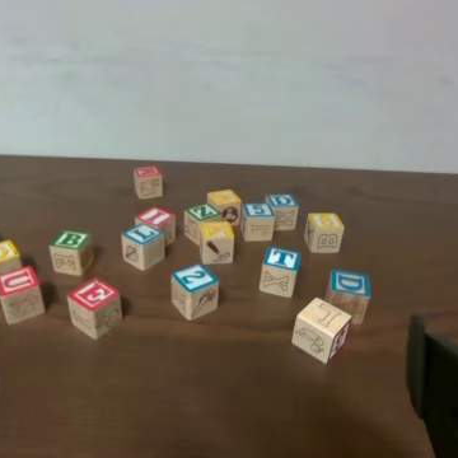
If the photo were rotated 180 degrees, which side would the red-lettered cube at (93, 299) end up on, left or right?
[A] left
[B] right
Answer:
B
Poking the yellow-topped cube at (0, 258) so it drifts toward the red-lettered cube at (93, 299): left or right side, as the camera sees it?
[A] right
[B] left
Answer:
B
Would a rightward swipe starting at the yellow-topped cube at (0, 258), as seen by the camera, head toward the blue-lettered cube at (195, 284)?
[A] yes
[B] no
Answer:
A
